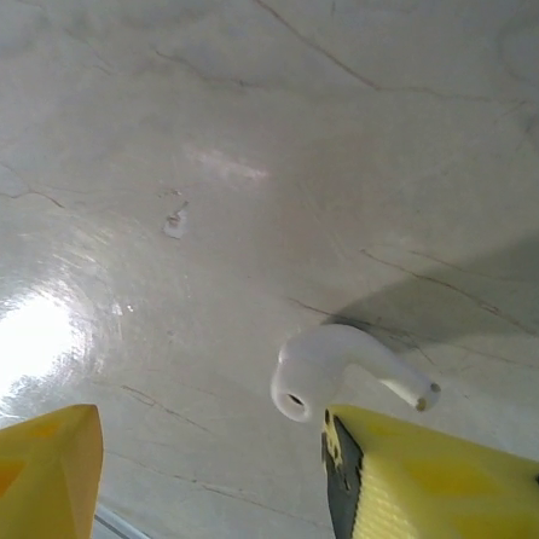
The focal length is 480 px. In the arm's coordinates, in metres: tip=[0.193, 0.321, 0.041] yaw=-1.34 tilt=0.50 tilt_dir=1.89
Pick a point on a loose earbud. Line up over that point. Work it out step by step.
Loose earbud: at (342, 364)
Where the gripper would land: (271, 338)
Gap right in the picture ≈ 0.018 m
Gap up in the picture ≈ 0.004 m
Picture right, in the arm's axes = (cos(yaw), sin(yaw)) = (cos(-1.34), sin(-1.34)) = (0.229, -0.973)
Picture up, in the arm's axes = (-sin(yaw), cos(yaw)) = (0.973, 0.229)
Move = gap right * picture right + gap up * picture up = 0.018 * (0.229, -0.973) + 0.004 * (0.973, 0.229) = (0.008, -0.017) m
Goal = tip + move = (0.193, 0.321) + (0.008, -0.017) = (0.201, 0.304) m
Length of the move = sqrt(0.008^2 + (-0.017)^2) = 0.019 m
Already lined up (within 0.02 m)? 0.019 < 0.02, so yes
